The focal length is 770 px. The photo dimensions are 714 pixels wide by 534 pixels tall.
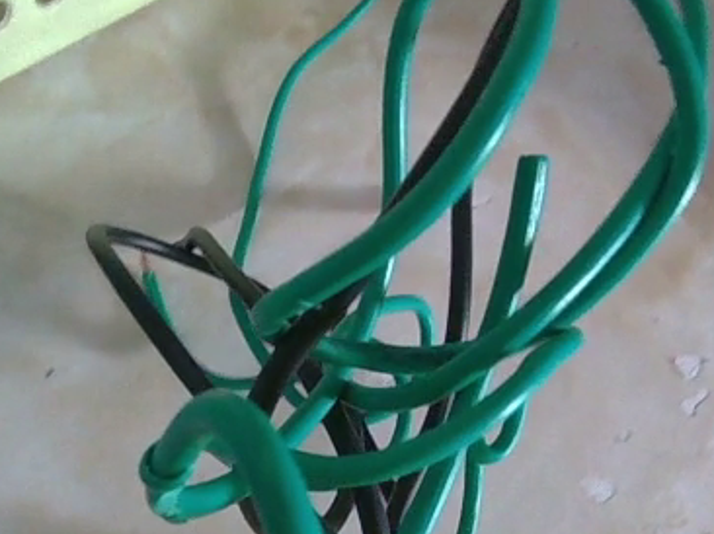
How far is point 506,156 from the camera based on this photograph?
0.217 metres

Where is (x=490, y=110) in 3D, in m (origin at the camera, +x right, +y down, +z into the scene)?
(0.012, -0.014, 0.068)

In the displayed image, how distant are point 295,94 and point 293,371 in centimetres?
13.6

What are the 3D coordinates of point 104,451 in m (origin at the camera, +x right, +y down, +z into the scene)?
(-0.048, 0.035, 0.145)

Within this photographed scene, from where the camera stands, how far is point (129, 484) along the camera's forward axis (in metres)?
0.143

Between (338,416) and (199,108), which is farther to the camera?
(199,108)

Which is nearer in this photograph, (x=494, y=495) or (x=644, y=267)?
(x=494, y=495)

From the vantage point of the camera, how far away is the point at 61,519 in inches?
5.39

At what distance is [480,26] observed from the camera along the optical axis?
244 mm

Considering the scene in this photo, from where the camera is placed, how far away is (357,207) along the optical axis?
0.193 meters

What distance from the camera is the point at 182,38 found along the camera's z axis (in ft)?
0.677

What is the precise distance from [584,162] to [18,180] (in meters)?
0.151

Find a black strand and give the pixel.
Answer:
[475, 96]

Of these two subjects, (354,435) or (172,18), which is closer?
(354,435)

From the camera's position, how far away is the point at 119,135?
0.185 metres

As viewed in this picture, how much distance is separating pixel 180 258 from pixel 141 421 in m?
0.035

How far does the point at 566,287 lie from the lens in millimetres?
78

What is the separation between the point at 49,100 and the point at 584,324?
0.141 m
